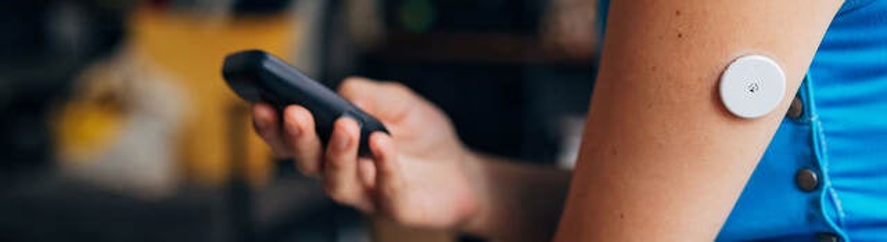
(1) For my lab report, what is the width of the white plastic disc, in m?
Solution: 0.032 metres, roughly.
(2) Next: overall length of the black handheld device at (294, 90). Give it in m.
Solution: Around 0.104 metres long.
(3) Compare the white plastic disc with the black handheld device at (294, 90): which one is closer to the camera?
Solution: That would be the white plastic disc.
